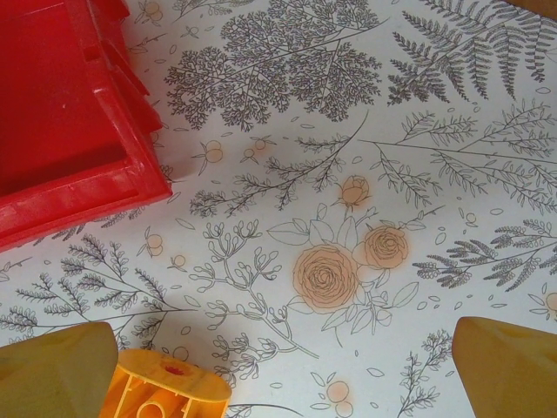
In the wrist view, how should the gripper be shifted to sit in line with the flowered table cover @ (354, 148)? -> The offset is 5 centimeters to the right and 1 centimeter up.
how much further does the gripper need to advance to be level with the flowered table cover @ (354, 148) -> Looks like 15 centimeters.
